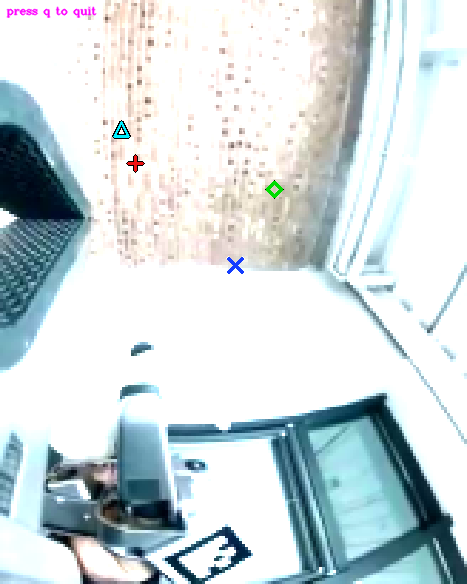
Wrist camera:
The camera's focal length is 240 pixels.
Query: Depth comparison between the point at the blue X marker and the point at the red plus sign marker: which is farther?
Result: The point at the blue X marker.
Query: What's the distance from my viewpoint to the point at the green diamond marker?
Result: Roughly 5.5ft.
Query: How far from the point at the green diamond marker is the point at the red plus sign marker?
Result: Roughly 3.3ft.
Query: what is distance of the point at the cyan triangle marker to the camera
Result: Roughly 4.0ft.
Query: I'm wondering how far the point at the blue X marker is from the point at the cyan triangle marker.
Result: Roughly 4.5ft.
